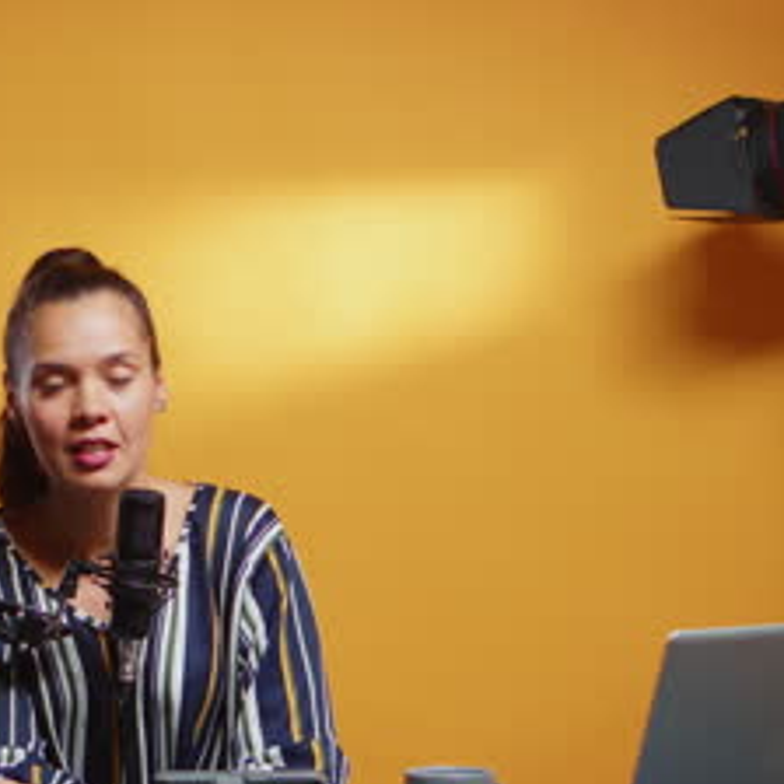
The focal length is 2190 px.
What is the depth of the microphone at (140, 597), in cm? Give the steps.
Edges: (133, 488), (133, 683)
True size across the line of sight ≈ 17.4 cm
Size in pixels = 683 - 488 = 195 px
Distance from the camera = focal length · true size / size in pixels = 2190 · 17.4 / 195 = 195.4 cm
